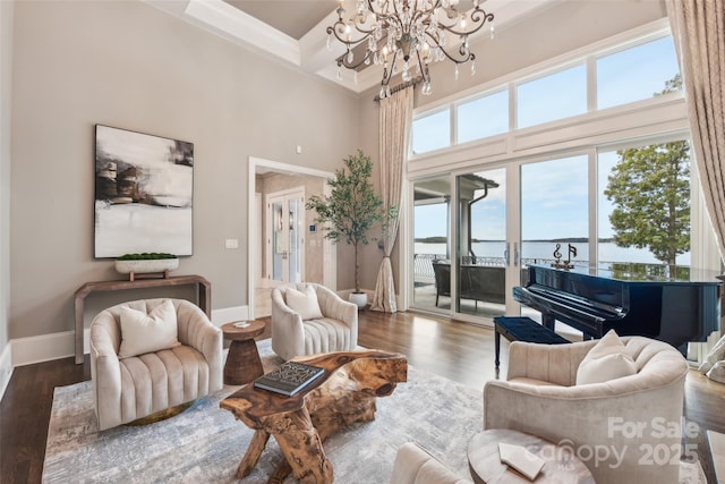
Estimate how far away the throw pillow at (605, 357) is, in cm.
139.1
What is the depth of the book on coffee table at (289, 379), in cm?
172.1
